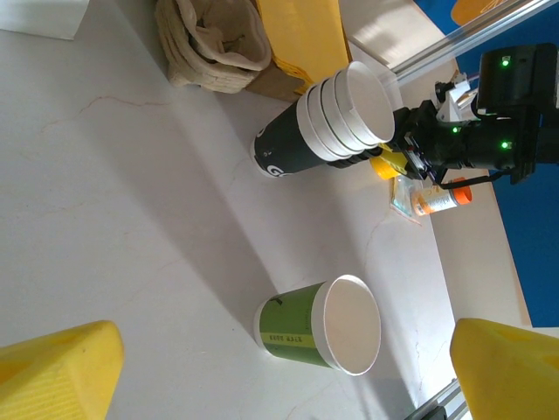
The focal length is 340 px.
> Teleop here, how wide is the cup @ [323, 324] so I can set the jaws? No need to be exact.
3 in
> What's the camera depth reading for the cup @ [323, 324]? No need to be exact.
11 in
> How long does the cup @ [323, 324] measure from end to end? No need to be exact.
5 in
